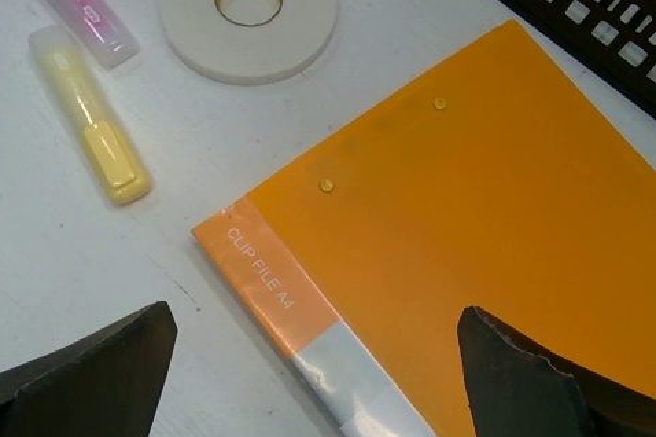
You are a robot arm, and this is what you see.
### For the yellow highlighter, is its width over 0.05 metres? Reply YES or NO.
NO

